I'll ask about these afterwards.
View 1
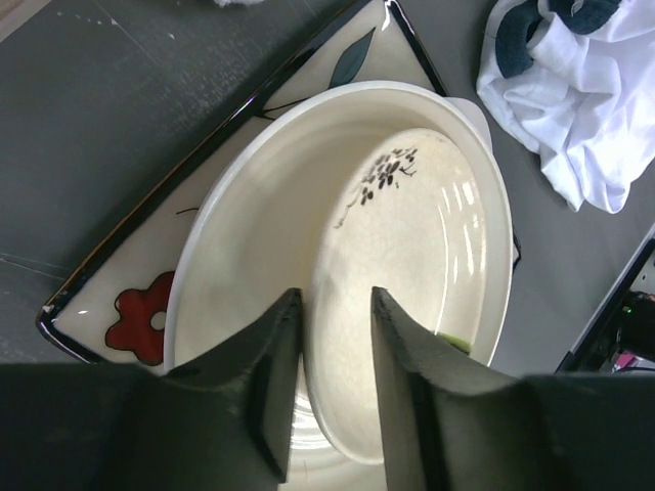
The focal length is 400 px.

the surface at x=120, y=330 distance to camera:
6 inches.
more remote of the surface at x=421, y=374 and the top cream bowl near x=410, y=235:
The top cream bowl near x=410, y=235.
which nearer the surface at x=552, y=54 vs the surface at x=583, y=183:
The surface at x=552, y=54.
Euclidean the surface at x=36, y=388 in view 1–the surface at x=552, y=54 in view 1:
11 inches.
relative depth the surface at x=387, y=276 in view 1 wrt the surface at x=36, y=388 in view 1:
6 inches.
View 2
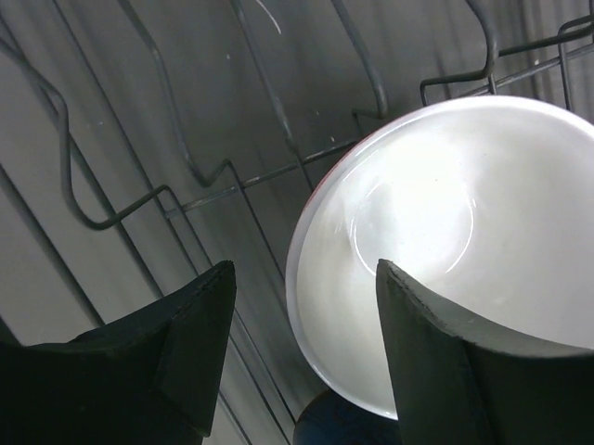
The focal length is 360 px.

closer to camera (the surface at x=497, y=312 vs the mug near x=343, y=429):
The surface at x=497, y=312.
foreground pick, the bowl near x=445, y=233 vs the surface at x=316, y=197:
The surface at x=316, y=197.
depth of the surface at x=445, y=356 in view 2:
3 inches.
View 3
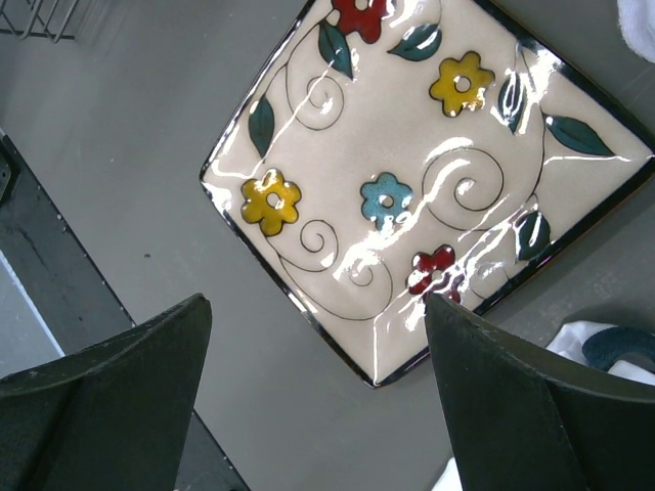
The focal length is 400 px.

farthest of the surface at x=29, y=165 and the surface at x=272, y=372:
The surface at x=29, y=165.
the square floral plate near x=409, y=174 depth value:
10 inches.
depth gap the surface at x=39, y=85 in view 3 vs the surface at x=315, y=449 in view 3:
4 inches.
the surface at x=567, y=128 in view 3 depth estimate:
8 inches.
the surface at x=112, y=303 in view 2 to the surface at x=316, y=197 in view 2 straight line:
7 inches.
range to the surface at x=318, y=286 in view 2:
6 inches.
